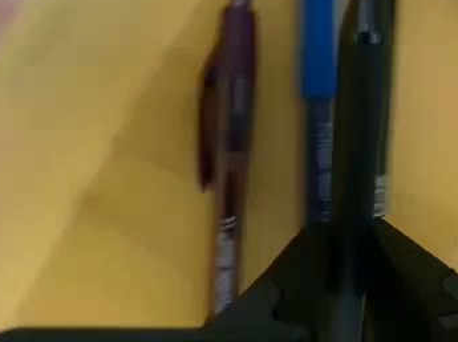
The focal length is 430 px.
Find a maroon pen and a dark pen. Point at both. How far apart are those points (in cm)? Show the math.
Maroon pen: at (229, 117), depth ≈ 11.2 cm
Dark pen: at (363, 76), depth ≈ 9.5 cm
Difference across the image ≈ 3.3 cm
Depth difference = 11.2 − 9.5 = 1.7 cm
Straight-line distance = √(difference across the image² + depth difference²) = √(3.3² + 1.7²) = 3.7 cm
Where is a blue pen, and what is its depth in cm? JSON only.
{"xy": [317, 76], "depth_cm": 11.2}
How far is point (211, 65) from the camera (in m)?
0.12
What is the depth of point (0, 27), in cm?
10.6
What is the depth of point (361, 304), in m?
0.10
